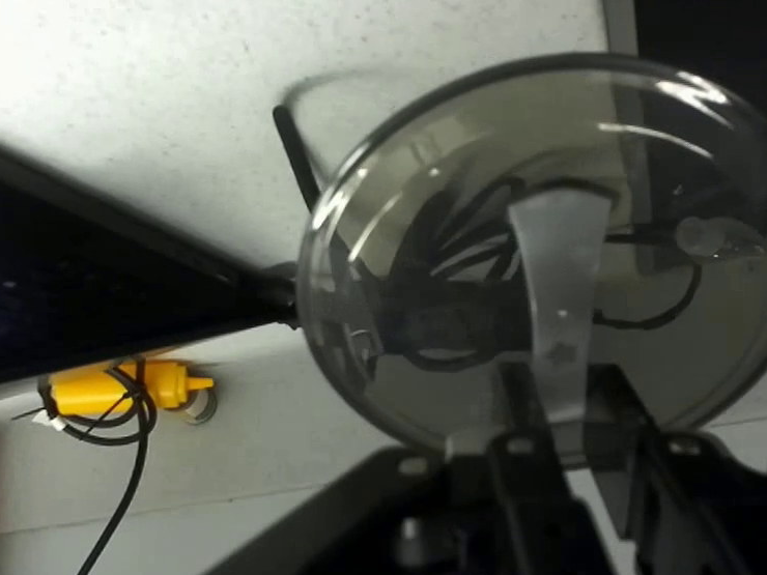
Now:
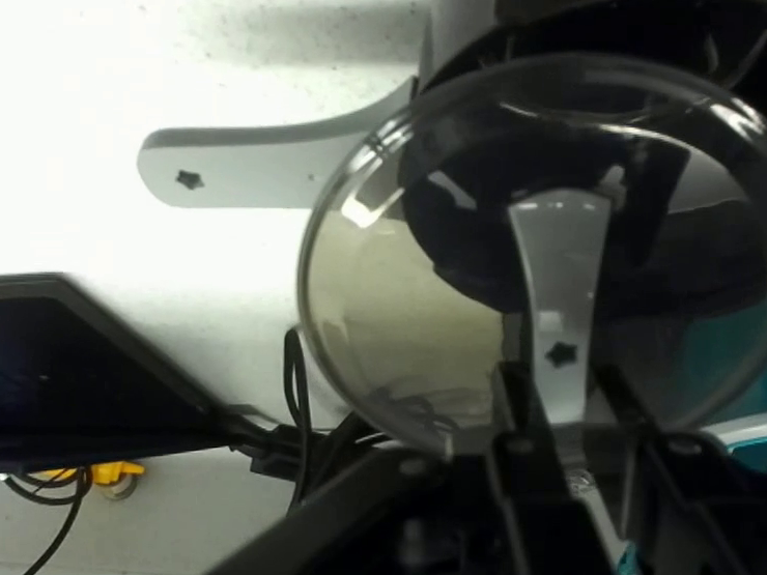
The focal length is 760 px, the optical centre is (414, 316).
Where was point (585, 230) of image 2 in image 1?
moved
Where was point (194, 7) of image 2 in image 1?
out of view
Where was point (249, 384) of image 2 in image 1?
[283, 232]
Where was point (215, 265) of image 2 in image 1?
[121, 21]
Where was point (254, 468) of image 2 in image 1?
hidden
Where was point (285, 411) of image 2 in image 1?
hidden
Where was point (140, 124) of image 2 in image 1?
out of view
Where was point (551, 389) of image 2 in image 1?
moved
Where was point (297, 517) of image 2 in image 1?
on the gripper
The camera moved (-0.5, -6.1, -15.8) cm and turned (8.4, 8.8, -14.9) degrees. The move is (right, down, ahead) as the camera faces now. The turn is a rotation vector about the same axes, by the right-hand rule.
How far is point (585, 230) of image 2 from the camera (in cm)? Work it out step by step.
Same point in image 1: it moved, so can't triangulate
Depth ≈ 16.0 cm
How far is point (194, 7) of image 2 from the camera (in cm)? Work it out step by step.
Same point in image 1: out of view, so can't triangulate
Depth ≈ 25.2 cm
